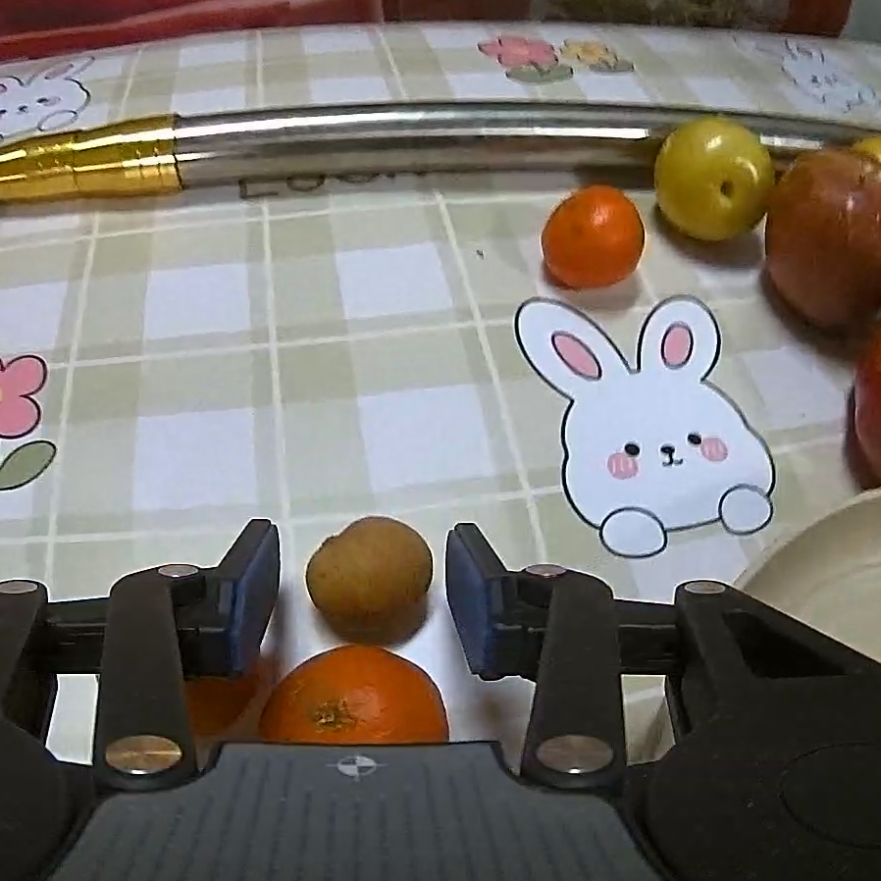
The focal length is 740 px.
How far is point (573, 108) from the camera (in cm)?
26.9
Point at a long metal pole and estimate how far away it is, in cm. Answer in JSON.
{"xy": [423, 137], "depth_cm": 26.9}
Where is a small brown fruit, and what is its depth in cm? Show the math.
Pixel: (370, 576)
Opposite edges: (305, 572), (430, 588)
Size in pixels = sqrt((430 - 305)^2 + (588 - 572)^2) = 126 px
Physical size: about 2.8 cm
Depth = focal length * physical size / size in pixels = 740 * 2.8 / 126 = 16.4 cm
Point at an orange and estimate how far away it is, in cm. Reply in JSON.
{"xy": [356, 696], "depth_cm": 13.6}
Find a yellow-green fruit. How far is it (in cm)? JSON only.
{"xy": [715, 178], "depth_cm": 23.6}
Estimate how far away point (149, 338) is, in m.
0.23
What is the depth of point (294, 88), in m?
0.33
